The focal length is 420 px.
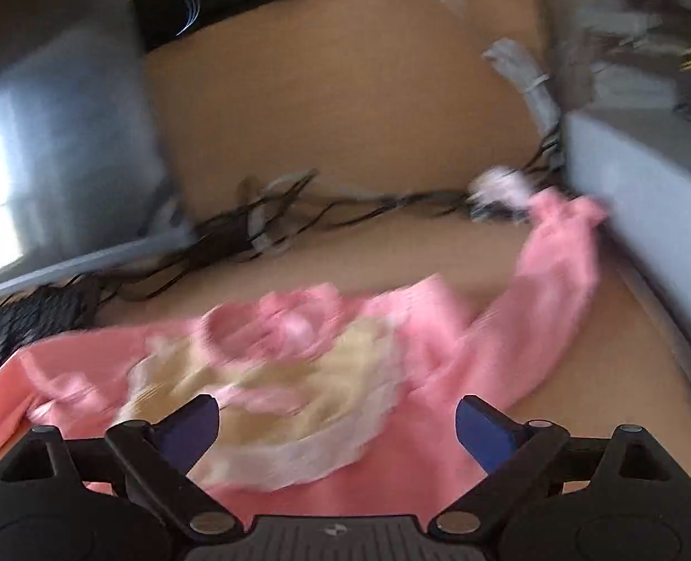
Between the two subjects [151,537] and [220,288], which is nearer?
[151,537]

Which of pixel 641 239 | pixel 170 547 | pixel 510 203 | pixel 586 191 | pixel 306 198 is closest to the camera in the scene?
pixel 170 547

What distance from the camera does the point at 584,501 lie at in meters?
0.054

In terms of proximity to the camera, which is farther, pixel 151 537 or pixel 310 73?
pixel 310 73

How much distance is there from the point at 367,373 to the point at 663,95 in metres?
0.404

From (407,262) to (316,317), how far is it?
0.397 feet

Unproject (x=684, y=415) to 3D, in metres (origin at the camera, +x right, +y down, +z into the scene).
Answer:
(0.202, 0.077, 0.176)

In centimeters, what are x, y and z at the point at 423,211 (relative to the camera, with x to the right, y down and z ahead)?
(9.3, -8.3, 48.8)

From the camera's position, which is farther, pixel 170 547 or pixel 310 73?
pixel 310 73

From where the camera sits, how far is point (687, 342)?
0.196 metres

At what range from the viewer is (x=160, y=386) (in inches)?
10.80

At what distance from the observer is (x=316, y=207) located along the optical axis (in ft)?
1.686

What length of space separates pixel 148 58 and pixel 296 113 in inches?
8.50

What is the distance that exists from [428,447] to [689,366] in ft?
0.602

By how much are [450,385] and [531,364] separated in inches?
2.12

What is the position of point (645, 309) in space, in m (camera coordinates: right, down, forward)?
(0.230, 0.019, 0.258)

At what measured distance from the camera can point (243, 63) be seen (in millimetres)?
441

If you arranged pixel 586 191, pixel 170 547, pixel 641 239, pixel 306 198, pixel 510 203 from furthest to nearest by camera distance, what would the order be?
pixel 306 198 > pixel 510 203 > pixel 586 191 > pixel 641 239 > pixel 170 547

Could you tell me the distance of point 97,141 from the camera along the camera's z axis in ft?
1.025

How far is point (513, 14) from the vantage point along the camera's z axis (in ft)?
1.231

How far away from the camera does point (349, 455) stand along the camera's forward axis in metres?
0.215

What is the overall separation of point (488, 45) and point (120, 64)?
0.379m

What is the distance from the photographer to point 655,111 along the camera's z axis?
0.301 m
